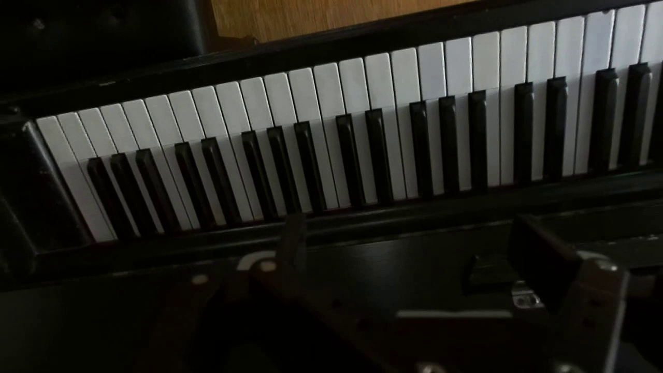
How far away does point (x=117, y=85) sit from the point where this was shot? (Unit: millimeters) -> about 379 mm
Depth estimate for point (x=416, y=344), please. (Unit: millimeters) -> about 77 mm
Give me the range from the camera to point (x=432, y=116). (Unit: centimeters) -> about 35.6 cm
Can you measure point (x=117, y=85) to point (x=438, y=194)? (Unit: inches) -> about 13.4 in
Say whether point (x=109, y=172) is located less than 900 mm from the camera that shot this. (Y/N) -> Y
